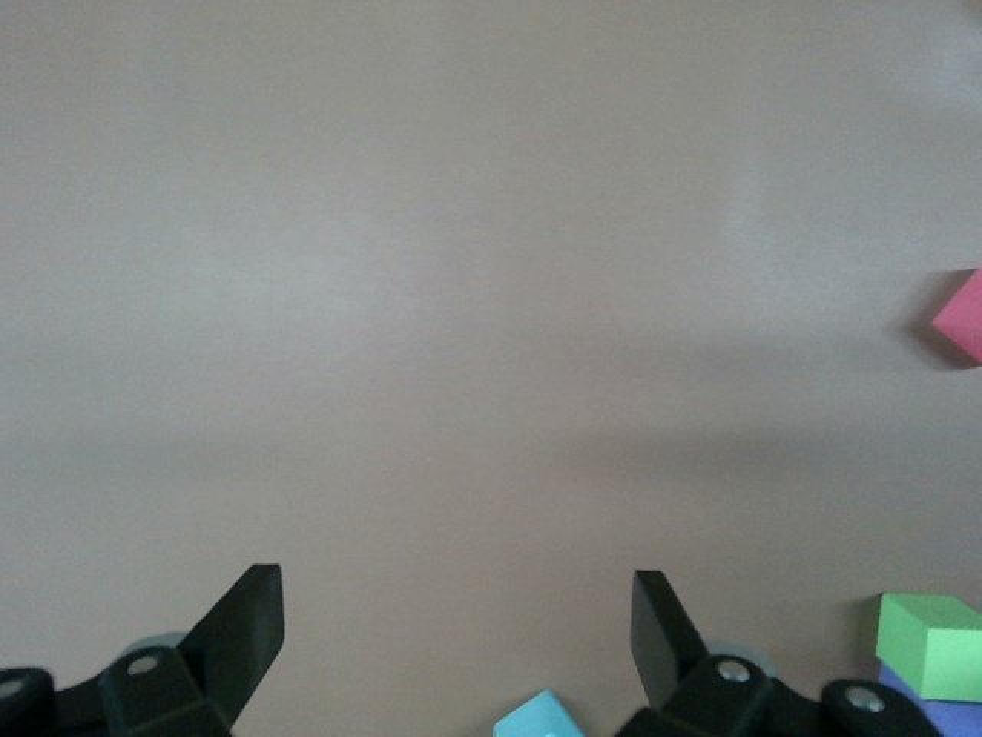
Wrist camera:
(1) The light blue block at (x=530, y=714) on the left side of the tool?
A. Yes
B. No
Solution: B
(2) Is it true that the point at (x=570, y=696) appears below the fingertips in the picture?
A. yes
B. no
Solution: A
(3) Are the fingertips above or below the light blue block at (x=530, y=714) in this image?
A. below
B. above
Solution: B
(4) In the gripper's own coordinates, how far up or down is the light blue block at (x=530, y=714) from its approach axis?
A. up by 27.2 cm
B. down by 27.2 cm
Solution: B
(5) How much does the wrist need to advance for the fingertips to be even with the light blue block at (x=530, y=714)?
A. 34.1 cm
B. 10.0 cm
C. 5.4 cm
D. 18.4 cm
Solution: A
